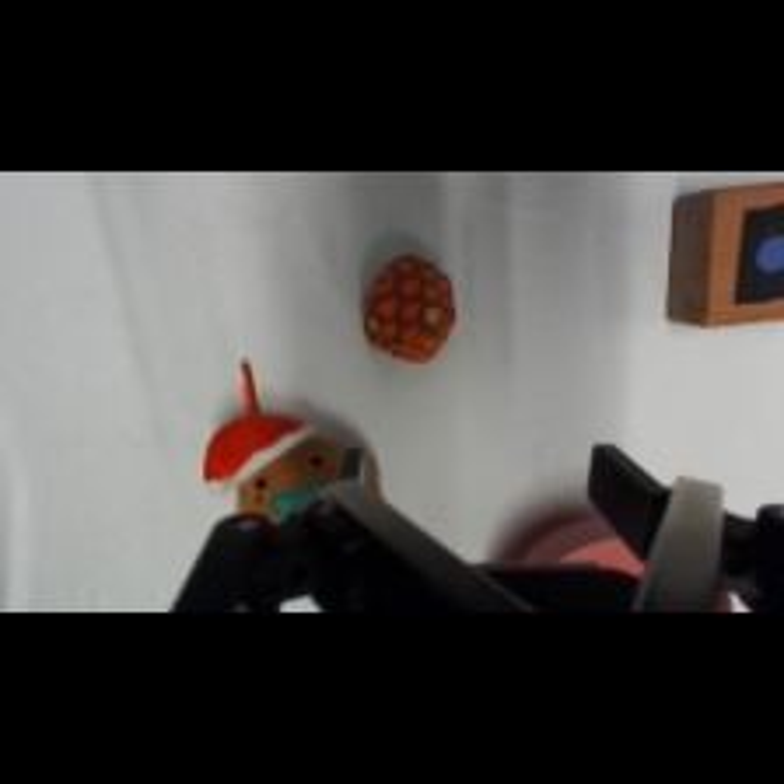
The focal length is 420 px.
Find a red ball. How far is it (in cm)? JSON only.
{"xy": [411, 309], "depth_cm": 25.9}
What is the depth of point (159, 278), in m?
0.302
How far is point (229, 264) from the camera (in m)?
0.301
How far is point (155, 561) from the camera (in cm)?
35.4
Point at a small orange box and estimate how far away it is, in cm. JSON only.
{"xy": [726, 257], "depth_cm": 27.7}
